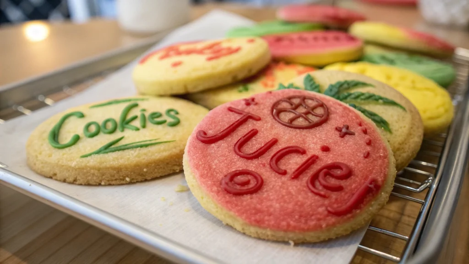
closest to lens, the yellow icing cookie top at <199, 66> or the red icing swirl:
red icing swirl
the spot at pixel <334, 173> observed depth (mm):
196
the yellow icing cookie top at <199, 66>–the red icing swirl at <242, 184> distance (mm):
83
the cookie with green icing at <113, 140> depth (from camera) (mm):
226
